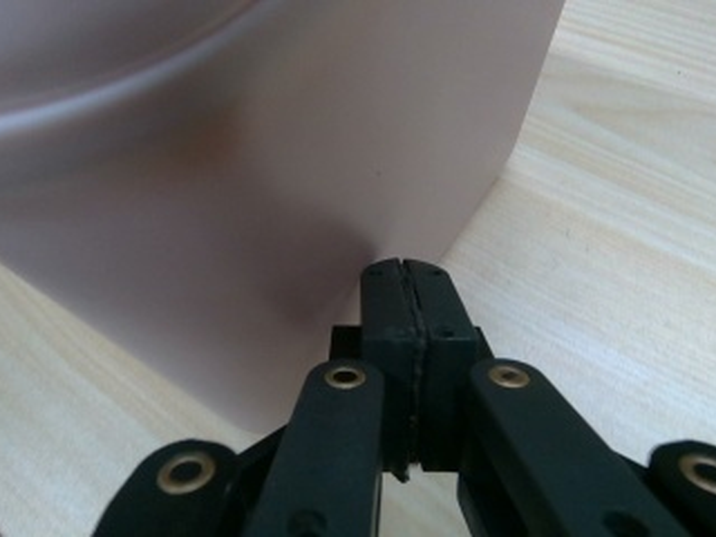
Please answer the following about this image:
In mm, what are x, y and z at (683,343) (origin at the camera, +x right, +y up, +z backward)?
(105, -24, -155)

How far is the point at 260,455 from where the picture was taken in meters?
0.066

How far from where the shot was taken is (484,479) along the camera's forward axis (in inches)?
2.80

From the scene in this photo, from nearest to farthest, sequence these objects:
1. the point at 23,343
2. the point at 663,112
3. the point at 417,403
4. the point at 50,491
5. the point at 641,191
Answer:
the point at 417,403
the point at 50,491
the point at 23,343
the point at 641,191
the point at 663,112

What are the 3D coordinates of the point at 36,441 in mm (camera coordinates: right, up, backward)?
(-99, -54, -148)

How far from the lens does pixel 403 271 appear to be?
10.6cm

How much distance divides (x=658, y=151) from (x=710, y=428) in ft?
0.362

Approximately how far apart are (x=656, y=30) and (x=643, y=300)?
6.00 inches

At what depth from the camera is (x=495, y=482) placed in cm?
6.8

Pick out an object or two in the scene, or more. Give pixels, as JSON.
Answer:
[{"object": "pink wall", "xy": [253, 202]}]

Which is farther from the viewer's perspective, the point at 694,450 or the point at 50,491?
the point at 50,491

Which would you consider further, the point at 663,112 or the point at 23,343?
the point at 663,112

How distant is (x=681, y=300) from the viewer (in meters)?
0.163

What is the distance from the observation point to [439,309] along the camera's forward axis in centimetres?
8.7

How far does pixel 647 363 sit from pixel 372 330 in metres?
0.117

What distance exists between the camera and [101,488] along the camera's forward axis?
14.1 cm

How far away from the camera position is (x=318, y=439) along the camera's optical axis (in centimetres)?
6.0

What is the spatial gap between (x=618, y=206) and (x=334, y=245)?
0.141 m
